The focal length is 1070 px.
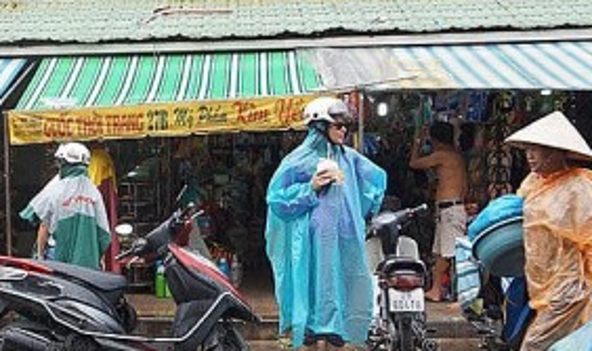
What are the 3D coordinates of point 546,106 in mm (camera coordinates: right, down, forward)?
(2591, -720, 11502)

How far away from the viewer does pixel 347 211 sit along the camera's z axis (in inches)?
266

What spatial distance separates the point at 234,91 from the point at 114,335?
10.3 ft

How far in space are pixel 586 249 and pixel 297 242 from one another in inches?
73.0

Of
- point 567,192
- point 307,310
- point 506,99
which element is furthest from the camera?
point 506,99

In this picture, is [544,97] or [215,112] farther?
[544,97]

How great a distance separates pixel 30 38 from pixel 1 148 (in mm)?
2429

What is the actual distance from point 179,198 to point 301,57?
244 cm

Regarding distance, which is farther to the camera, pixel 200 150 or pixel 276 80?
pixel 200 150

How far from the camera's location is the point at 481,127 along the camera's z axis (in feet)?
36.7

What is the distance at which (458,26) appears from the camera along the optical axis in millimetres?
10150

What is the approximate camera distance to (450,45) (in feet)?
33.4

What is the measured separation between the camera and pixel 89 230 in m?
8.37

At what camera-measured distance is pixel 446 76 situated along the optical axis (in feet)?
29.9

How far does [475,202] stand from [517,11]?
1.96 meters

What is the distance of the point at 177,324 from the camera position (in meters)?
6.78

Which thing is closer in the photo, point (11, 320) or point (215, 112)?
point (11, 320)

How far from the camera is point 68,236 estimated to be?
8316 millimetres

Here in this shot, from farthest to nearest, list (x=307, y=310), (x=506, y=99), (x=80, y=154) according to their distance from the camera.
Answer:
(x=506, y=99)
(x=80, y=154)
(x=307, y=310)

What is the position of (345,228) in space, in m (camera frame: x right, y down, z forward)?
(0.30, 0.33, 6.73)

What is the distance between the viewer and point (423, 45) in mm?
10143

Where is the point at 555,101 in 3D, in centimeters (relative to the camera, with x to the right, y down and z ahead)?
(269, -77, 1158)

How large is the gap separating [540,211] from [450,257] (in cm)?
478
